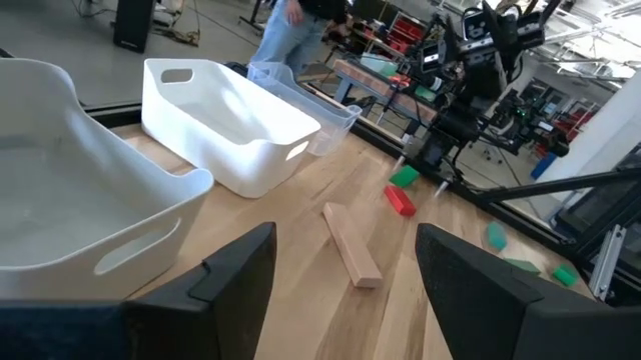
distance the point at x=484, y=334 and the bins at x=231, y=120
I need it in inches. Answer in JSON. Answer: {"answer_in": 18.3}
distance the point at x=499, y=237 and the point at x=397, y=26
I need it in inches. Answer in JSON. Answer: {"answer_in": 136.5}
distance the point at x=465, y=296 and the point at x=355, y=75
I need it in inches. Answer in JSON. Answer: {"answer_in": 69.3}
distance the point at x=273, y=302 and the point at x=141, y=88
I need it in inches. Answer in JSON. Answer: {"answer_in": 106.8}
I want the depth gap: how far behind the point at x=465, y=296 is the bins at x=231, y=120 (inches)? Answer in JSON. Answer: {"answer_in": 16.0}
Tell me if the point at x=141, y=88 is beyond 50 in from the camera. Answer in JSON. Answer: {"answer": true}
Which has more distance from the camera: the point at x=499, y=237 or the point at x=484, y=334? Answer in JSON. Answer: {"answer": "point at x=499, y=237"}
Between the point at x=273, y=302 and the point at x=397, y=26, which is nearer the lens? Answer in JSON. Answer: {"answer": "point at x=273, y=302"}
